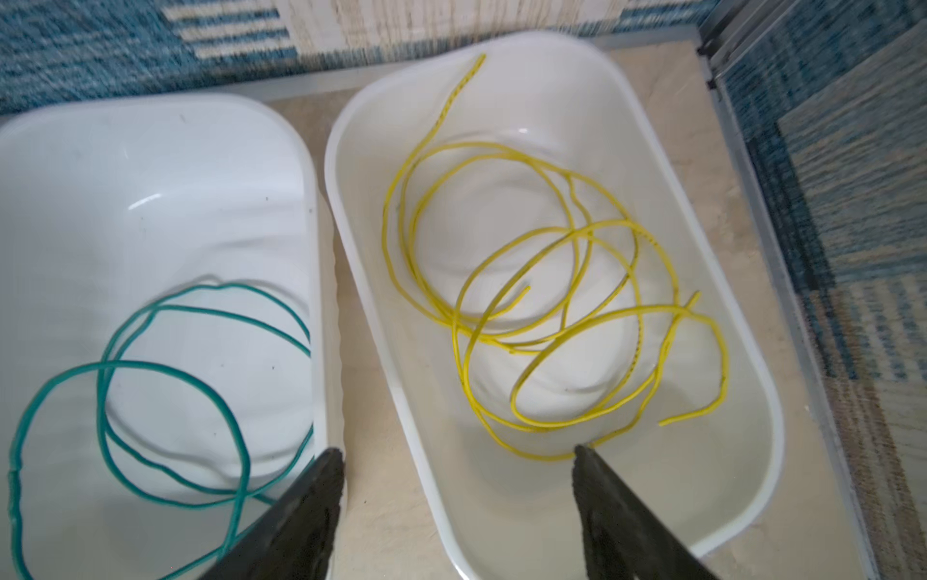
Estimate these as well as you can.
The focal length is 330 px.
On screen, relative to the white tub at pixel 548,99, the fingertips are lower.
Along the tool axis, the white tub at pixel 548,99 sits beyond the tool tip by 6.5 in.
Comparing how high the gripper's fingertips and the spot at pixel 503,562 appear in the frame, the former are higher.
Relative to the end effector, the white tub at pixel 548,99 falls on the right.
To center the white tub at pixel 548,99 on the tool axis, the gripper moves 2.3 in to the right and 3.7 in up.
